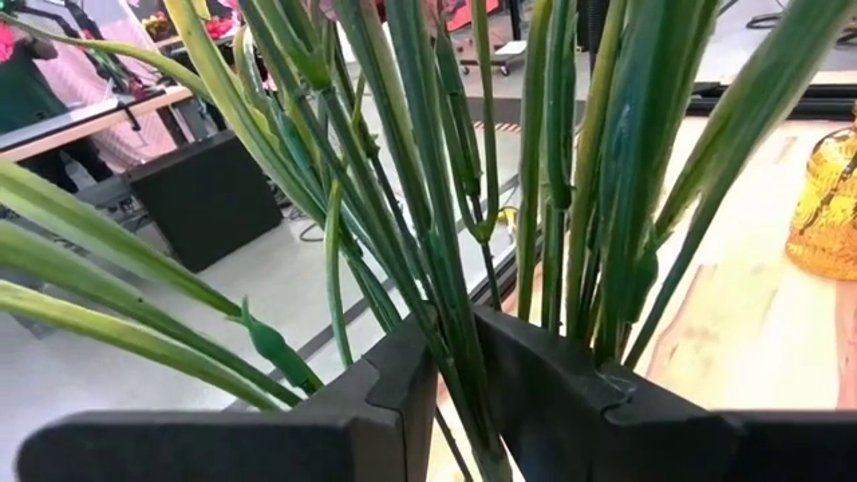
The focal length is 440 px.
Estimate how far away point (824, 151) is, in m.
0.317
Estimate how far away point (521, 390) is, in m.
0.083
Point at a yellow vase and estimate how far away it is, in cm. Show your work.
Position in the image: (822, 232)
Endpoints: (821, 139), (821, 275)
Size in the image = 275 − 139 = 136 px
Actual size ≈ 10.4 cm
Distance from the camera = focal length × actual size / size in the image = 440 × 10.4 / 136 = 33.6 cm
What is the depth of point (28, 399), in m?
1.768
